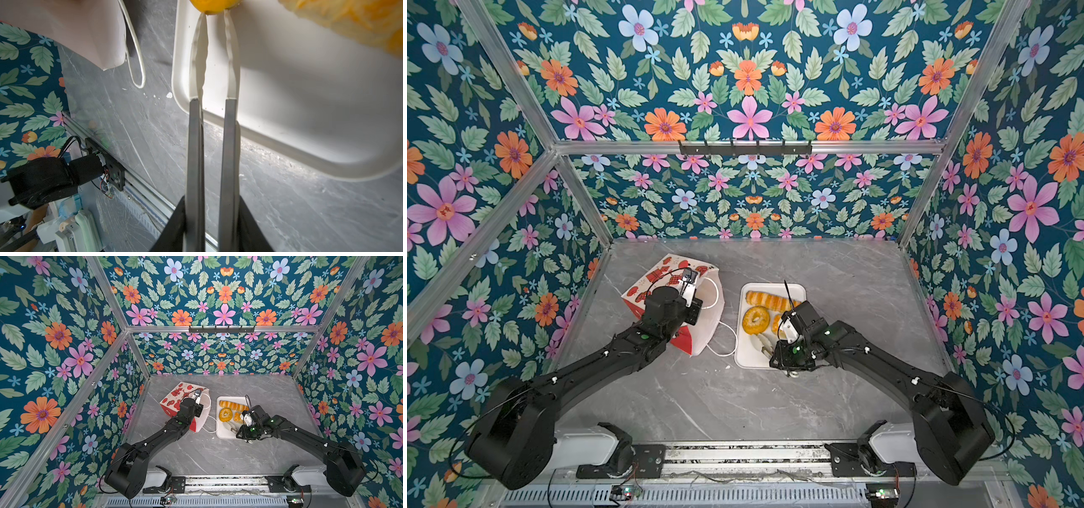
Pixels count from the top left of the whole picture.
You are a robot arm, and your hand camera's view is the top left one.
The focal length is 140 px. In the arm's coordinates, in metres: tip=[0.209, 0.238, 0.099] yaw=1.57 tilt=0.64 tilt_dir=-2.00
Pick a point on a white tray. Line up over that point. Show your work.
White tray: at (305, 109)
Where the gripper would land: (250, 153)
Offset right in the picture ≈ 0.047 m
Offset up in the picture ≈ 0.052 m
Picture right, in the arm's axes = (cos(yaw), sin(yaw)) = (cos(1.57), sin(1.57)) = (0.001, 1.000)
Picture up, in the arm's axes = (-sin(yaw), cos(yaw)) = (-1.000, 0.001)
Move = offset right * picture right + offset up * picture up = 0.047 * (0.001, 1.000) + 0.052 * (-1.000, 0.001) = (-0.052, 0.047) m
Goal = tip + move = (0.209, 0.238) + (-0.052, 0.047) = (0.157, 0.285) m
Length of the move = sqrt((-0.052)^2 + 0.047^2) = 0.070 m
Lined up before moving (within 0.02 m)? 0.070 >= 0.02, so no
